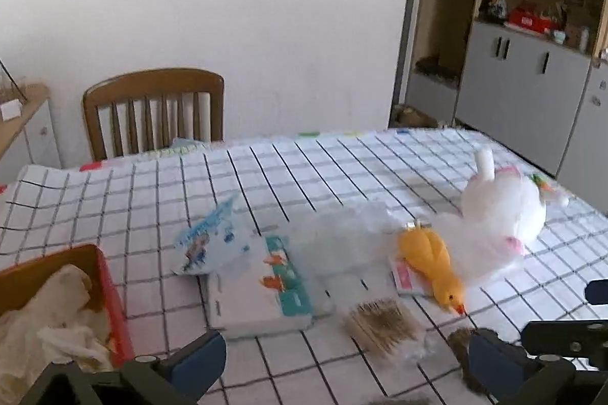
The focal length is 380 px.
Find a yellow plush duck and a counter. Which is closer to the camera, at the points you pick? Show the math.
Yellow plush duck: at (434, 268), depth ≈ 36.4 cm
Counter: at (301, 169), depth ≈ 54.6 cm
Depths: 36.4 < 54.6
Answer: yellow plush duck
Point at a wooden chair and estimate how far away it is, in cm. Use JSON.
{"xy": [154, 108], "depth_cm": 102.2}
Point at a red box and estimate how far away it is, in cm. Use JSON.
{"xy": [108, 296], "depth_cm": 23.8}
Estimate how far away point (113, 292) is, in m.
0.27
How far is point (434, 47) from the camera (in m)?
2.90
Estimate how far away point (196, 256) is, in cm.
34.1
